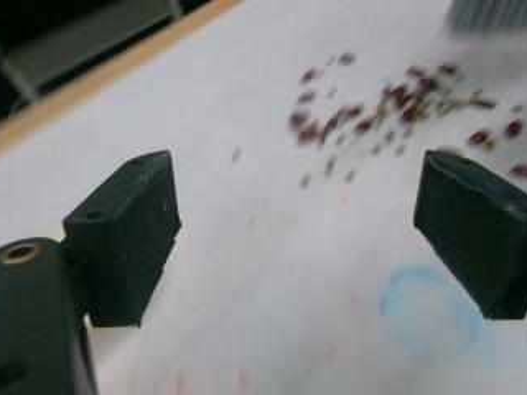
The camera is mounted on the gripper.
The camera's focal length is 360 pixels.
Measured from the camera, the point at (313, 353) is 0.177 meters away.
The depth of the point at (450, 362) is 0.161 meters.
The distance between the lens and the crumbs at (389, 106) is 0.287 meters.
